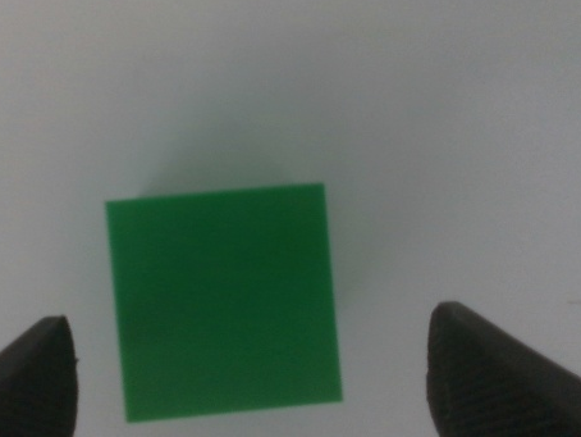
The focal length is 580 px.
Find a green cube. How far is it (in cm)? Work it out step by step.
Pixel: (220, 253)
Endpoints: (117, 312), (331, 291)
Size in pixels = sqrt((331 - 117)^2 + (312 - 291)^2) = 215 px
Real size: about 5.8 cm
Distance from the camera = focal length * real size / size in pixels = 580 * 5.8 / 215 = 15.6 cm
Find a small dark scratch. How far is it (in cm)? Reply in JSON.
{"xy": [579, 301], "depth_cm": 18.9}
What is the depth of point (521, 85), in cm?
18.7
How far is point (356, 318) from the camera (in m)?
0.18
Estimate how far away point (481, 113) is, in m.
0.19
